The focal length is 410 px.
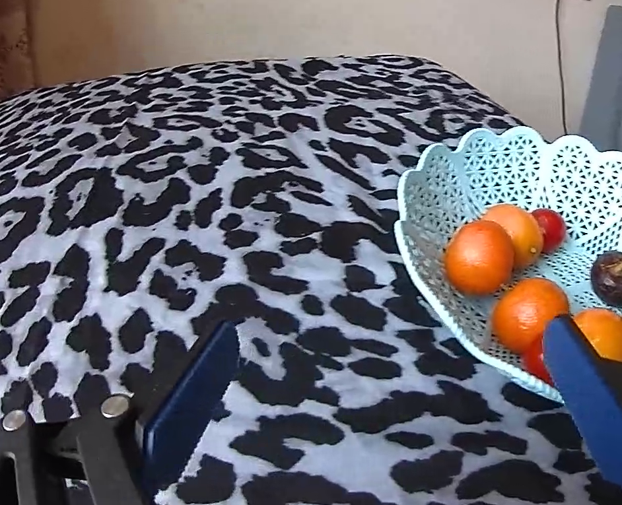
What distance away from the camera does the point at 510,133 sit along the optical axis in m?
0.25

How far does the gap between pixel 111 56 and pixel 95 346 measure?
1.01 metres

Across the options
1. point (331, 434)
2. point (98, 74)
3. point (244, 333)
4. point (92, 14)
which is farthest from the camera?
point (98, 74)

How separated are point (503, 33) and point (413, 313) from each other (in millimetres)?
1046

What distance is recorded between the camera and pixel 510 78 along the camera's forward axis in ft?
3.24

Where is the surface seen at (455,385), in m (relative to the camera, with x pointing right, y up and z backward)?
(0.065, -0.064, -0.175)

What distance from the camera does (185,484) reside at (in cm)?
14.3

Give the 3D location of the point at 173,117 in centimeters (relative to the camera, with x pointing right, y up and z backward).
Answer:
(-14.4, 13.1, -38.1)

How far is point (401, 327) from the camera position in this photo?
0.20 m

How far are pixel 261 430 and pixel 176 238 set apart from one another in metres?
0.14

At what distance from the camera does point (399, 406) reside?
16.9 centimetres

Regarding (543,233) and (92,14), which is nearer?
(543,233)

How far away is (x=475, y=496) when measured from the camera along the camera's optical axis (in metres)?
0.13

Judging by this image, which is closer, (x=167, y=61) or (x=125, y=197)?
(x=125, y=197)

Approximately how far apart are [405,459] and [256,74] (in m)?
0.44

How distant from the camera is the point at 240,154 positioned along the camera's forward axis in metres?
0.32

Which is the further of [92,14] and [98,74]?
[98,74]

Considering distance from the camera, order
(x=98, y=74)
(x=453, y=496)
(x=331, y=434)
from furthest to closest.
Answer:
(x=98, y=74) > (x=331, y=434) > (x=453, y=496)

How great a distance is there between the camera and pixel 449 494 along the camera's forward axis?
137mm

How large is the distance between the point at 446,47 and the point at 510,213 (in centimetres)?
92.4

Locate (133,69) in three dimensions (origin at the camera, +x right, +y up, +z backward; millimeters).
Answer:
(-497, 463, -940)

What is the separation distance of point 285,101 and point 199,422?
0.37 meters

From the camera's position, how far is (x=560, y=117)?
1.06 meters
